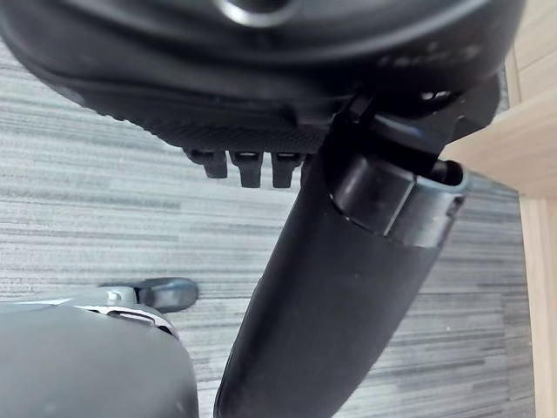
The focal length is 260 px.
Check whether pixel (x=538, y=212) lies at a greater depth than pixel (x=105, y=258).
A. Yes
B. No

A. Yes

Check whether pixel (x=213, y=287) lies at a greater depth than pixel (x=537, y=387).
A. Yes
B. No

B. No

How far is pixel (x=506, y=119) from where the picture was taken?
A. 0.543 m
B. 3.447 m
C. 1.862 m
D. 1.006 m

A. 0.543 m

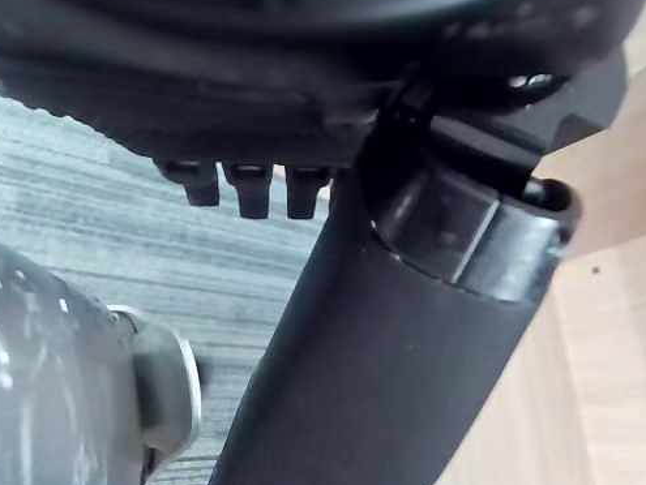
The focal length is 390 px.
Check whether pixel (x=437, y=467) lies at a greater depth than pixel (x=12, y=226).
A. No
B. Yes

A. No

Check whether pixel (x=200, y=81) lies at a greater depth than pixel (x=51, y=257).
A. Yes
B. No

B. No

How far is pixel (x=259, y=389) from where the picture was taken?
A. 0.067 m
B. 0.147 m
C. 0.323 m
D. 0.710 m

A. 0.067 m

